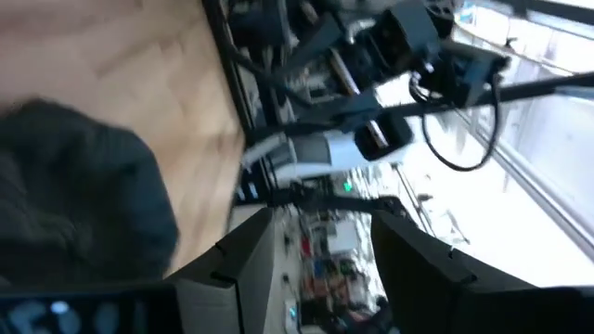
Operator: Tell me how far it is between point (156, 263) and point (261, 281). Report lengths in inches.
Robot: 8.4 inches.
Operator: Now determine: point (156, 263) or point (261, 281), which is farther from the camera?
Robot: Point (156, 263).
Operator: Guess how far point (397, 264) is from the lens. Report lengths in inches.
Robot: 3.3 inches.
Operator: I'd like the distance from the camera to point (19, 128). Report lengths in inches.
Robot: 6.7 inches.
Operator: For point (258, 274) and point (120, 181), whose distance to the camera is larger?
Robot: Point (120, 181).
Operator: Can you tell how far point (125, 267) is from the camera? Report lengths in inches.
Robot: 9.2 inches.
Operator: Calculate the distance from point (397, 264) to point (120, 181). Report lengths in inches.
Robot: 8.7 inches.
